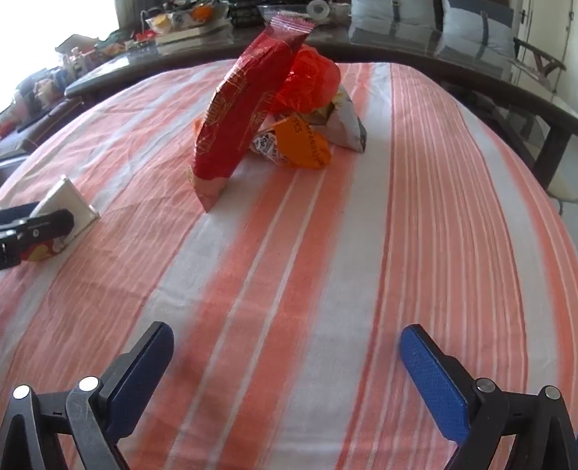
Taking depth into account, the spot at (291,441) and the spot at (337,273) are 8.2 centimetres apart.
In camera coordinates, the spot at (453,320) has a depth of 11.1 centimetres.
The range from the camera to the spot at (286,54) is 12.3 centimetres.
